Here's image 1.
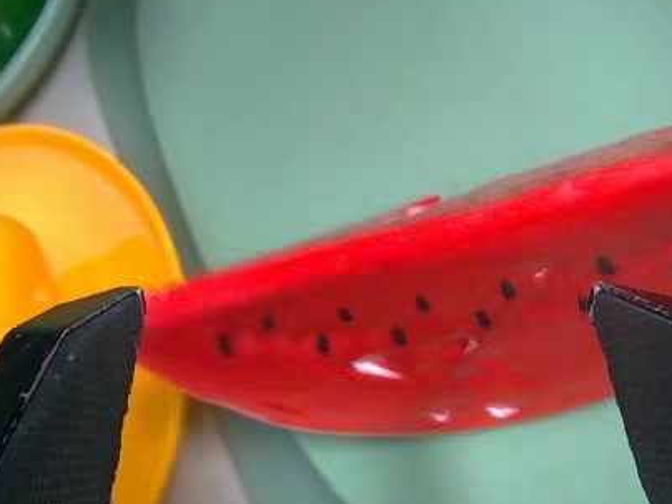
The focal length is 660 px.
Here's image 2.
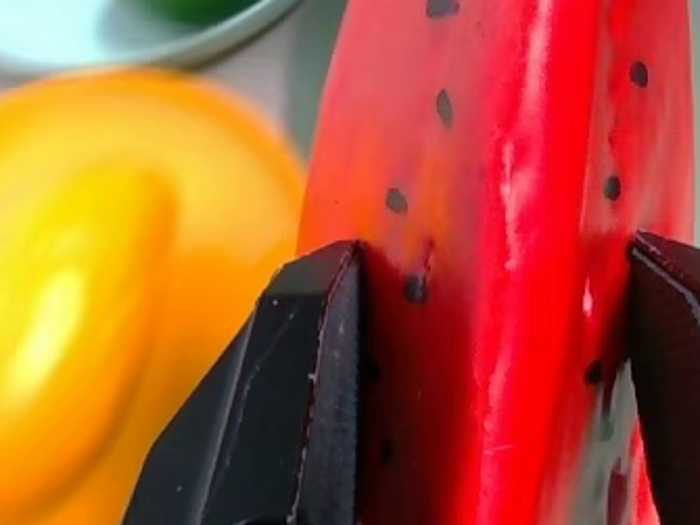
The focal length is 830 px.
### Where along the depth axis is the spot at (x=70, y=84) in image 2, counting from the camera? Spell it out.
thirty centimetres

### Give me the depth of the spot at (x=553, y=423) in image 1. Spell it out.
seventeen centimetres

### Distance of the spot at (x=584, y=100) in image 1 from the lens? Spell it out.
nineteen centimetres

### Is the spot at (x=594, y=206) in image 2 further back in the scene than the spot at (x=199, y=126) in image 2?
nope

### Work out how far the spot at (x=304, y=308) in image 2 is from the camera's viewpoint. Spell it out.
eight centimetres

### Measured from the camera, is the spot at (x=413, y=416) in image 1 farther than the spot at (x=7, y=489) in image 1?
yep

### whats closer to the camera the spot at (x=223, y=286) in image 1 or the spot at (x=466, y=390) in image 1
the spot at (x=223, y=286) in image 1

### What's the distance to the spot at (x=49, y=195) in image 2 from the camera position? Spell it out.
twenty-seven centimetres

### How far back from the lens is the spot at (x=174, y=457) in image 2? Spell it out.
seven centimetres

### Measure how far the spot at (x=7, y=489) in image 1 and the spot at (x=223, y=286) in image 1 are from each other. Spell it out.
seven centimetres

